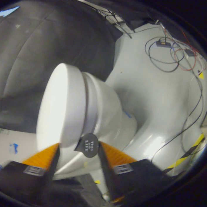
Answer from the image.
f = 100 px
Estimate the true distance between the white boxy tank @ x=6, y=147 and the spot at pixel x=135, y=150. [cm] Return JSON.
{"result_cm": 59}
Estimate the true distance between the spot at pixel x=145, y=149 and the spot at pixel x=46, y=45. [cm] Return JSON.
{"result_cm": 79}
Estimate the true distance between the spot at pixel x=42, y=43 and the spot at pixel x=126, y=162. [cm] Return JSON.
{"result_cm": 67}
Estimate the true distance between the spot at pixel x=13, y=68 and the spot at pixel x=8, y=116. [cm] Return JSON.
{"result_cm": 45}
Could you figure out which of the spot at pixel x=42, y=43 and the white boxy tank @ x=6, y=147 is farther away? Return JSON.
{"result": "spot at pixel x=42, y=43"}
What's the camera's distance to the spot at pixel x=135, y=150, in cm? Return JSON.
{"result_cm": 37}
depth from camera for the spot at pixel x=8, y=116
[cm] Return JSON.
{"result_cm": 47}
